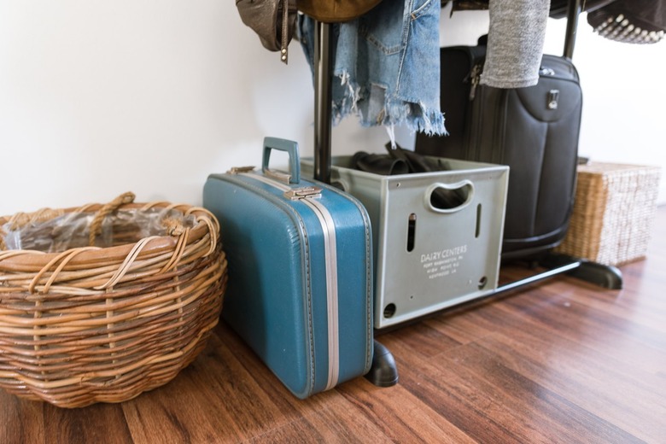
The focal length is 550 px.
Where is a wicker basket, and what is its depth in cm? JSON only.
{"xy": [612, 213], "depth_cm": 147.3}
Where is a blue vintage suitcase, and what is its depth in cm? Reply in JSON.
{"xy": [295, 271], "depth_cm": 84.4}
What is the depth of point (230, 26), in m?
1.20
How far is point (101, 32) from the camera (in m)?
1.08
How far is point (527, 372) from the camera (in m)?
1.01
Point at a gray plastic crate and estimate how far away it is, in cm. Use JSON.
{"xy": [429, 235], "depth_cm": 106.3}
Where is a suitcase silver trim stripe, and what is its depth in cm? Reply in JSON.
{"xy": [330, 273], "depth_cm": 86.9}
